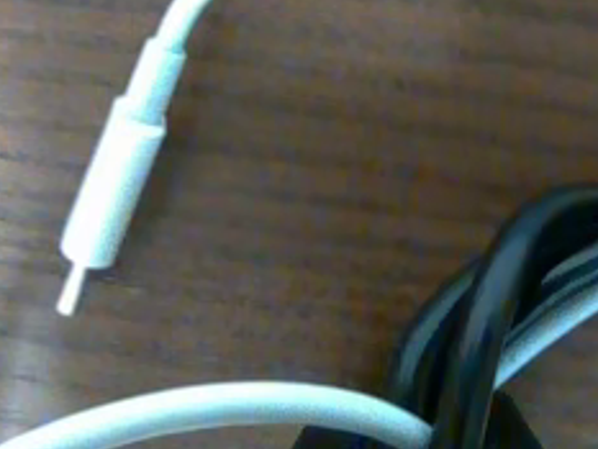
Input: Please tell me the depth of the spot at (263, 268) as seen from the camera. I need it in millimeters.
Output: 100 mm
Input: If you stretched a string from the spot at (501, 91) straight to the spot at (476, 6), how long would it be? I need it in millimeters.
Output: 10 mm
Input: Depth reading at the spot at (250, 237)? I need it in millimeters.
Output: 99 mm
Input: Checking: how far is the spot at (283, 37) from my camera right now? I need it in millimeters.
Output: 95 mm
